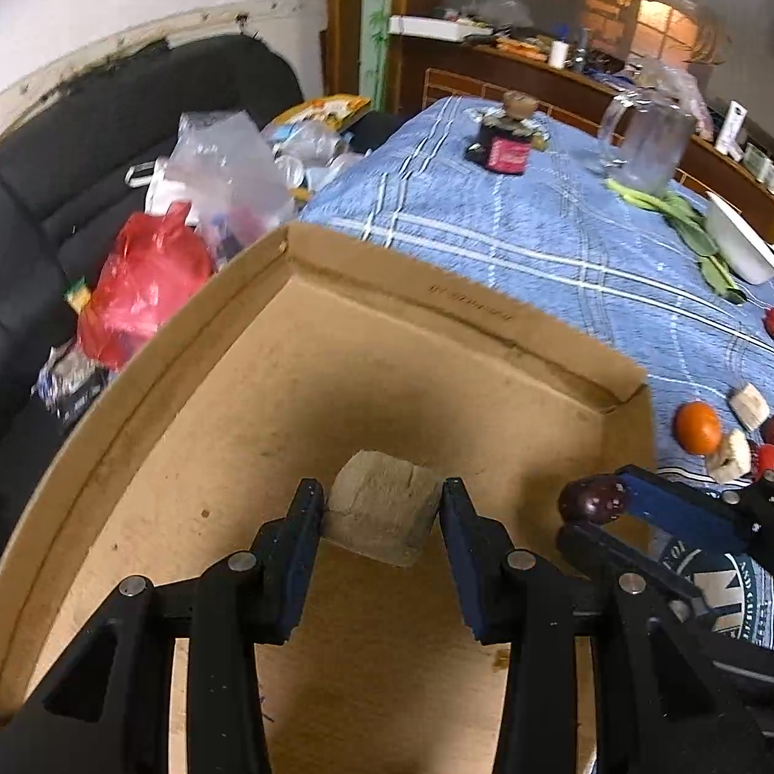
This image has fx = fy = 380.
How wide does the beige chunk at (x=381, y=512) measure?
0.032 metres wide.
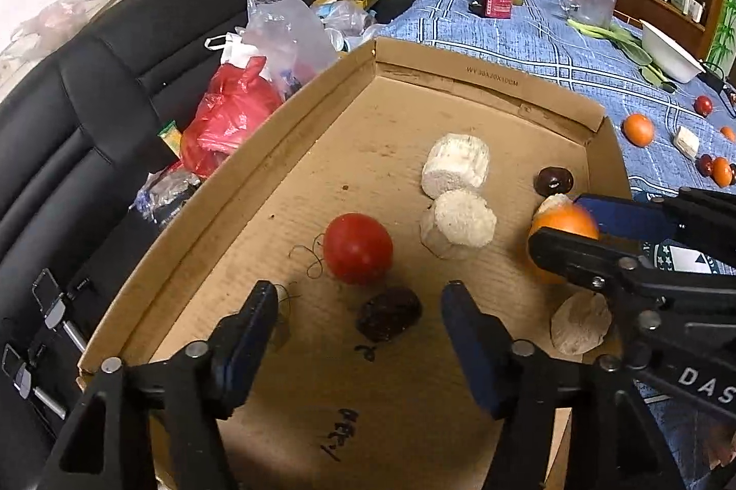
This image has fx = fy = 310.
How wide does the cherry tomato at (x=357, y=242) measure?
0.029 metres wide.
